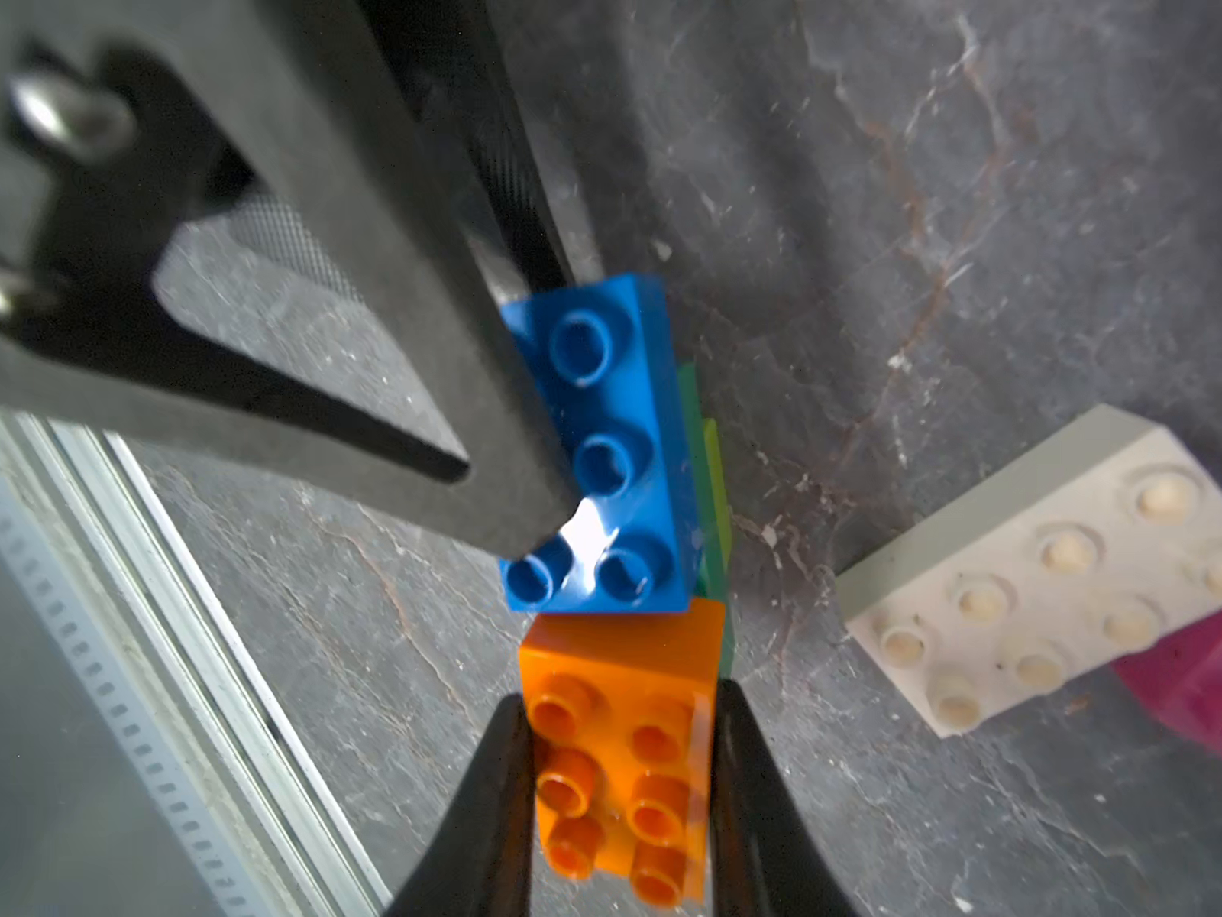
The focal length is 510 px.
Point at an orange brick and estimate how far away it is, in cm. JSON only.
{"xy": [618, 676], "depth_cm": 8.0}
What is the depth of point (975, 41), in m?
0.094
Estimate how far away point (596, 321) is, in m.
0.069
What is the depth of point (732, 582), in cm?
13.4
